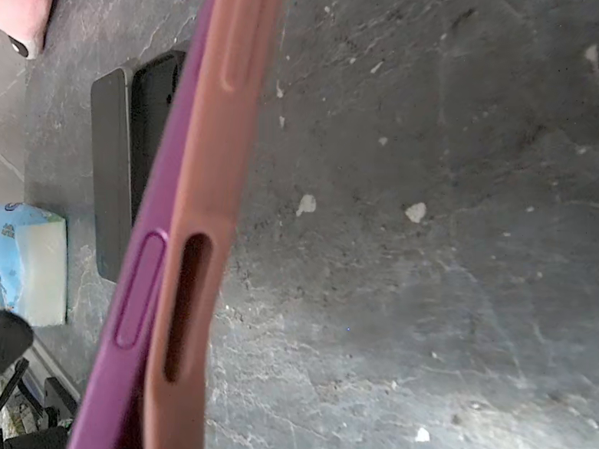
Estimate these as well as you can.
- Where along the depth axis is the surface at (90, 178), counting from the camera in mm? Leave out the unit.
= 412
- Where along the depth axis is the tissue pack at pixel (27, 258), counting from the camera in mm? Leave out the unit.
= 432
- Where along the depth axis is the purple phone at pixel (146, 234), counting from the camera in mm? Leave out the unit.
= 75
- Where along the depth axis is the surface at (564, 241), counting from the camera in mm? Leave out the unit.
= 161
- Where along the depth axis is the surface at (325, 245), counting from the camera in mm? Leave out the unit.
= 223
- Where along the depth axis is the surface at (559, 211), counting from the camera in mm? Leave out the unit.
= 162
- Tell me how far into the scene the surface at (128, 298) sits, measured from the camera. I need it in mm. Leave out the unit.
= 75
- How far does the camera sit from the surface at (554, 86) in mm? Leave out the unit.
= 160
